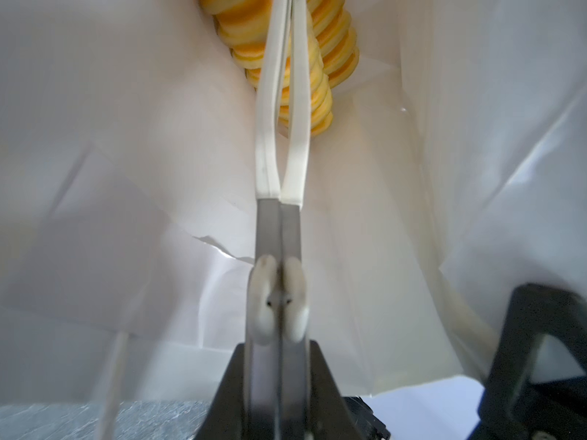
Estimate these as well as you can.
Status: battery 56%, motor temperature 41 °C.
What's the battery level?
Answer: 56%
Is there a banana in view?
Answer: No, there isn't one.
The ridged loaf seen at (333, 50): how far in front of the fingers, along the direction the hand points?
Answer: 184 millimeters.
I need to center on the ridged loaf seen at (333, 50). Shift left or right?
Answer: Right.
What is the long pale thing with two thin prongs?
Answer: The gripper's fingers
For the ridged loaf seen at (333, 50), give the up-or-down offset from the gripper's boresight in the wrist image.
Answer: 112 millimeters up.
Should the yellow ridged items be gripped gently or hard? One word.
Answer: Gently
